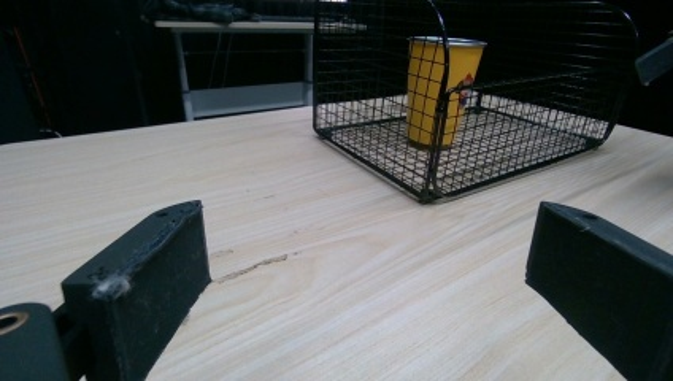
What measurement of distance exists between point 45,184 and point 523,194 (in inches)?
17.30

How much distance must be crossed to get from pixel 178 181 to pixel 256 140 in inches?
4.95

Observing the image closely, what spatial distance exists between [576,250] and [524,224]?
0.229 meters

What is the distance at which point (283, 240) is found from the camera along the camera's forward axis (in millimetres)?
252

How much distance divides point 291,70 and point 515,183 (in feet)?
6.323

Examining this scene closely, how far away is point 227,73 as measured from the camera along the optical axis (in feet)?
6.334

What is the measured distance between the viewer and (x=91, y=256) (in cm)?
22.8

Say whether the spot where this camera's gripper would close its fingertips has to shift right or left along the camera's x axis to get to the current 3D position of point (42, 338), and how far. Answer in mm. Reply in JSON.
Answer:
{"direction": "left", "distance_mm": 52}

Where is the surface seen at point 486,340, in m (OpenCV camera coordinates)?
(0.079, 0.079, 0.180)

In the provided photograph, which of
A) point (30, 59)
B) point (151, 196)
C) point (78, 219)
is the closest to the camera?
point (78, 219)

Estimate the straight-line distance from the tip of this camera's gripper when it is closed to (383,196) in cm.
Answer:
20.5

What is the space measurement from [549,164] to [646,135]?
0.254 metres

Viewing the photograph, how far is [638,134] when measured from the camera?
0.510m

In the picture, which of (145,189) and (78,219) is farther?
(145,189)

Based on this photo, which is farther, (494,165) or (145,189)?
(494,165)

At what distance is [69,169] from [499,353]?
39.7cm

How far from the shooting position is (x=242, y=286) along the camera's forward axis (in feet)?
0.689

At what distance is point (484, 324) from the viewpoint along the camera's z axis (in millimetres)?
189

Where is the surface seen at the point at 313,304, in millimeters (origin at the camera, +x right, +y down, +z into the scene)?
(-14, 66, 200)

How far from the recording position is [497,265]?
0.234m

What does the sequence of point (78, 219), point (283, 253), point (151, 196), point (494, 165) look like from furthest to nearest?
1. point (494, 165)
2. point (151, 196)
3. point (78, 219)
4. point (283, 253)

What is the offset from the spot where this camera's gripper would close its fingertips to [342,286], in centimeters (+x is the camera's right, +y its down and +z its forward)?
(-0.6, 5.2, 9.9)

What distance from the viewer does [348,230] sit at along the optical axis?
0.265 metres

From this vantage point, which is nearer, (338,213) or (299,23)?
(338,213)

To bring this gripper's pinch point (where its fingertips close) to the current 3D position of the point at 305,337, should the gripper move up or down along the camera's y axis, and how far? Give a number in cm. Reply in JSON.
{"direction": "down", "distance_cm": 6.9}

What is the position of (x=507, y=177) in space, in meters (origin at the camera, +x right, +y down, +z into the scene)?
(0.173, -0.014, 0.348)

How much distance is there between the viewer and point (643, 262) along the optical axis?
62mm
